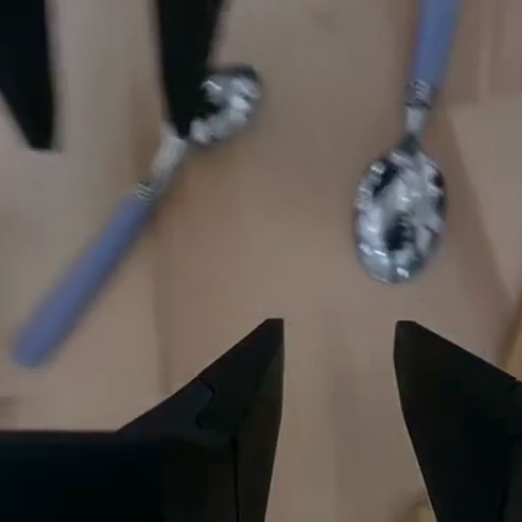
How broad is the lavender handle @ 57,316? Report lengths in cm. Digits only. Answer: 1.6
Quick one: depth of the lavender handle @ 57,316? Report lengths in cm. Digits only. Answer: 20.2
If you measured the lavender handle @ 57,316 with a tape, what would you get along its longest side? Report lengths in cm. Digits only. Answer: 9.0
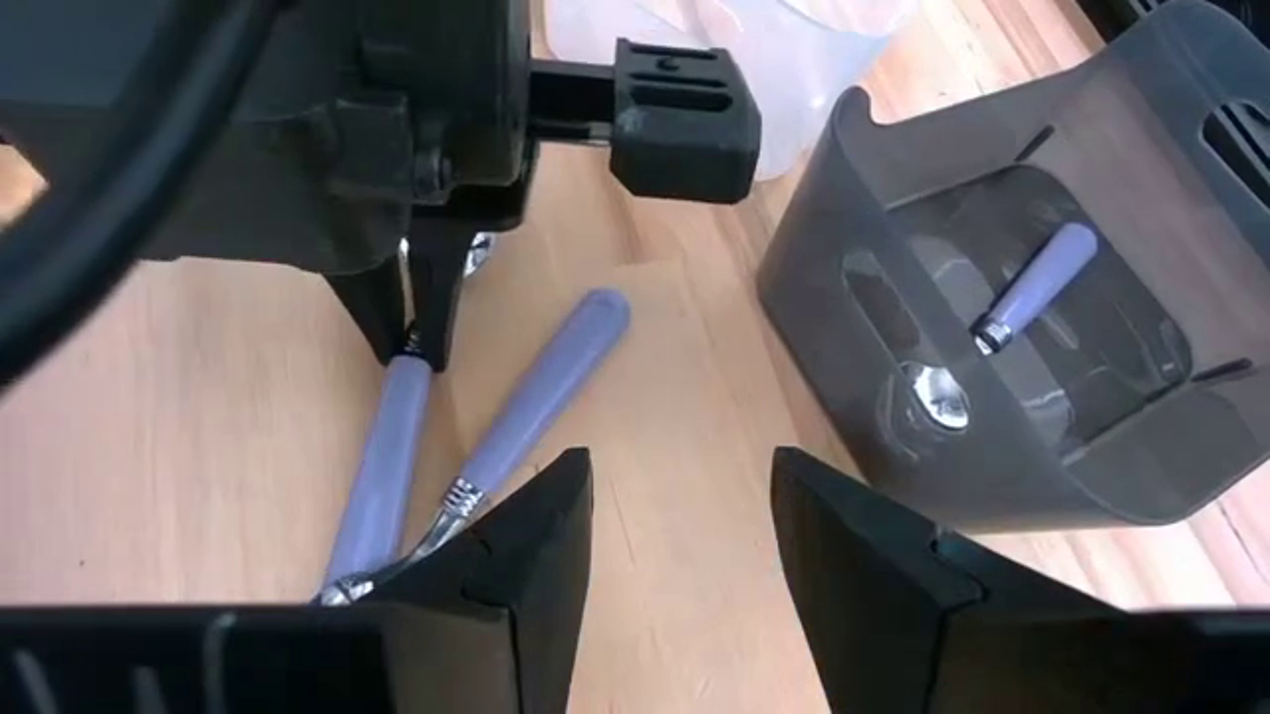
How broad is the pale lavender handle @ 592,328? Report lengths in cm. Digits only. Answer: 1.7
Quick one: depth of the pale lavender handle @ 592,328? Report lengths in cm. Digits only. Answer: 22.3
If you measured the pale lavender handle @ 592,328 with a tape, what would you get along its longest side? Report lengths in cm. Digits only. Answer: 8.4
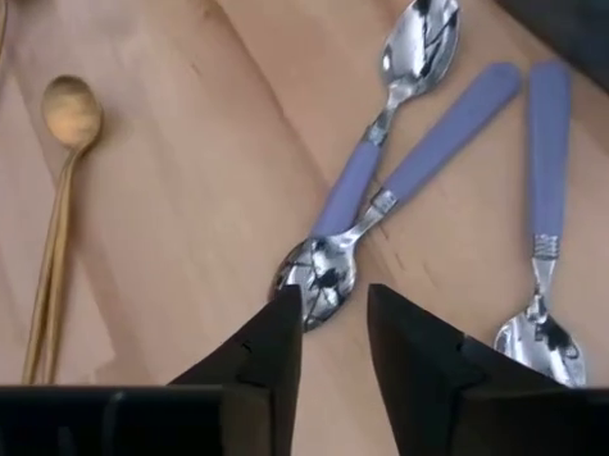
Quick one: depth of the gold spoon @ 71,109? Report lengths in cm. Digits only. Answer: 22.8
